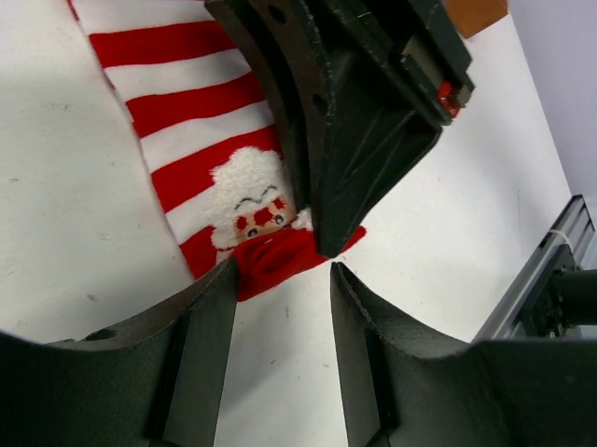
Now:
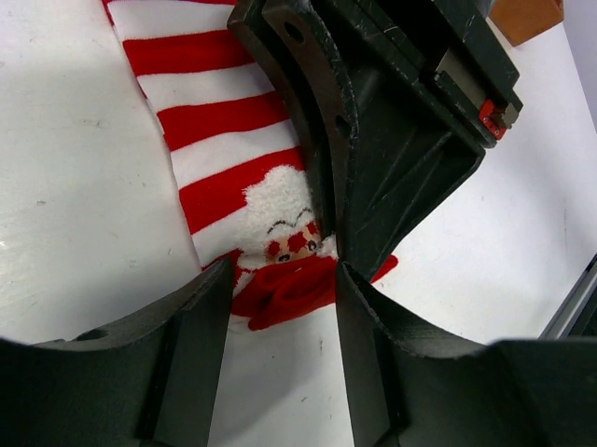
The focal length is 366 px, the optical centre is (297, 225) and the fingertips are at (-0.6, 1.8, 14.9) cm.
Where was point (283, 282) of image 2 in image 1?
[259, 257]
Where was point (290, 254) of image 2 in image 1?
[257, 228]
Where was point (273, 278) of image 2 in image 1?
[249, 255]
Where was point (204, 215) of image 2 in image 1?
[176, 195]
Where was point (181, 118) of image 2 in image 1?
[149, 107]
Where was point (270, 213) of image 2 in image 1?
[236, 191]
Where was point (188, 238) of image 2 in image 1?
[162, 217]
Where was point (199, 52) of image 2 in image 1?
[165, 44]
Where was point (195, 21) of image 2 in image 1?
[161, 14]
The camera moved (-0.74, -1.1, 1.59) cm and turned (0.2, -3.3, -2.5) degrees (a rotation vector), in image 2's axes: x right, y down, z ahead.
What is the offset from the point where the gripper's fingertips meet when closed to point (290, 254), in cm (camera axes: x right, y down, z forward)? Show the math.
Match in image 1: (257, 228)
Lens distortion: small
Corrected for the turn = (257, 228) rotated by (-0.2, 3.3, 2.5) degrees = (278, 228)
Disparity in y = 228 - 254 = -26 px
Pixels from centre = 228 - 225 = 3 px
Depth = (focal length · move down - pixels from centre · move ahead) / disparity = (366 · (-1.1) - 3 · 1.59) / (-26) = (-402.6 - 4.77) / (-26) = -407.37 / (-26) = 15.7 cm
Right of the camera = (x - centre x) · depth / focal length = (290 - 297) · 15.7 / 366 = -0.3 cm
Down from the camera = (y - centre y) · depth / focal length = (254 - 225) · 15.7 / 366 = 1.2 cm
From the fingertips = (right, down, depth) - fingertips = (-0.3, 1.2, 15.7) - (-0.6, 1.8, 14.9) = (0.3, -0.6, 0.8) cm
Between the fingers? maybe
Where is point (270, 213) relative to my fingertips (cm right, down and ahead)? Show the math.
Match in image 1: (236, 191)
Lens distortion: small
Corrected for the turn = (236, 191) rotated by (-0.2, 3.3, 2.5) degrees = (259, 190)
Disparity in y = 190 - 213 = -23 px
Pixels from centre = 190 - 225 = -35 px
Depth = (focal length · move down - pixels from centre · move ahead) / disparity = (366 · (-1.1) - (-35) · 1.59) / (-23) = (-402.6 - (-55.65)) / (-23) = -346.95 / (-23) = 15.1 cm
Right of the camera = (x - centre x) · depth / focal length = (270 - 297) · 15.1 / 366 = -1.1 cm
Down from the camera = (y - centre y) · depth / focal length = (213 - 225) · 15.1 / 366 = -0.5 cm
From the fingertips = (right, down, depth) - fingertips = (-1.1, -0.5, 15.1) - (-0.6, 1.8, 14.9) = (-0.5, -2.3, 0.2) cm
Between the fingers? no
